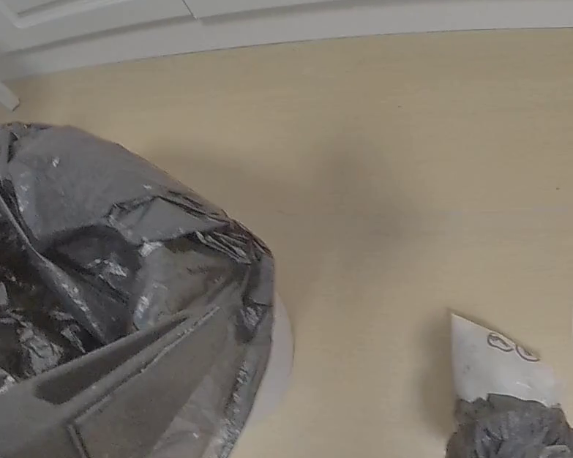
- Of the surface at (44, 169) and the surface at (250, 216), which one is farther from the camera?
- The surface at (250, 216)
- Say the depth of the surface at (533, 380). (Unit: cm) Spell it out.
- Twenty-six centimetres
- So how far is the surface at (286, 80) from the surface at (317, 186)? (Unit: cm) Spell it out.
- Seventeen centimetres
- I need to know which of the surface at (317, 59) and the surface at (428, 365) is farther from the camera.
- The surface at (317, 59)
- How distant is the surface at (428, 365) from the surface at (317, 59)? (Unit: cm) Spell it out.
- Forty centimetres
